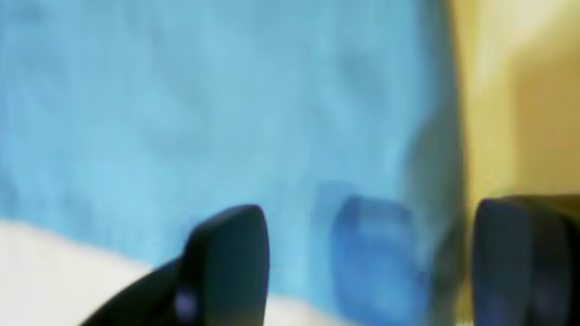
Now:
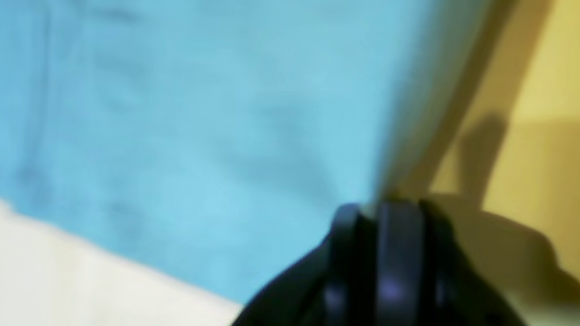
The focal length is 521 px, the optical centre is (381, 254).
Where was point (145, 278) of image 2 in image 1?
[107, 262]
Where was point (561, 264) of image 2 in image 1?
moved
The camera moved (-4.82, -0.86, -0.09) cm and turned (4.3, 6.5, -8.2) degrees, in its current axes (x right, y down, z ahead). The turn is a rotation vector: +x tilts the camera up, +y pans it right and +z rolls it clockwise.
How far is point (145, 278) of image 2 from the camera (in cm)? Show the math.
Match in image 1: (107, 262)
Lens distortion: small
Without the rotation = (107, 262) rotated by (-4.3, -6.5, 8.2) degrees = (25, 257)
Parallax in x = 25 - 145 = -120 px
Pixels from centre = 25 - 381 = -356 px
Depth = (focal length · move right - pixels from centre · move ahead) / parallax = (521 · (-4.82) - (-356) · (-0.09)) / (-120) = (-2511.22 - 32.04) / (-120) = -2543.26 / (-120) = 21.2 cm
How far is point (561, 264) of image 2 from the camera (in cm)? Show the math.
Match in image 1: it moved, so can't triangulate
Depth by eye ≈ 13.1 cm
